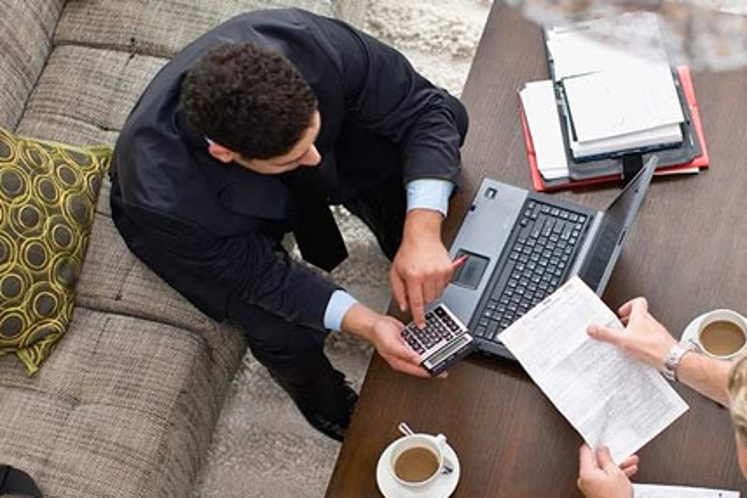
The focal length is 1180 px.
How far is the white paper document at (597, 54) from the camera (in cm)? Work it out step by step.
Endpoints: (550, 69), (665, 54)
True size ≈ 21.3 cm
Apparent size = √((665 - 550)² + (69 - 54)²) = 116 px
Distance from the camera = focal length × true size / apparent size = 1180 × 21.3 / 116 = 216.7 cm
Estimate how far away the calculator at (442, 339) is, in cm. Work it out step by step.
Endpoints: (408, 323), (442, 373)
True size ≈ 9.8 cm
Apparent size = √((442 - 408)² + (373 - 323)²) = 60 px
Distance from the camera = focal length × true size / apparent size = 1180 × 9.8 / 60 = 192.7 cm
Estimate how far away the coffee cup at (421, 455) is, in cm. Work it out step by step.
Endpoints: (392, 461), (445, 461)
True size ≈ 8.3 cm
Apparent size = 445 - 392 = 53 px
Distance from the camera = focal length × true size / apparent size = 1180 × 8.3 / 53 = 184.8 cm
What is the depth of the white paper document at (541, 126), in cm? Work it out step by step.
Endpoints: (534, 81), (555, 184)
True size ≈ 18.8 cm
Apparent size = √((555 - 534)² + (184 - 81)²) = 105 px
Distance from the camera = focal length × true size / apparent size = 1180 × 18.8 / 105 = 211.3 cm
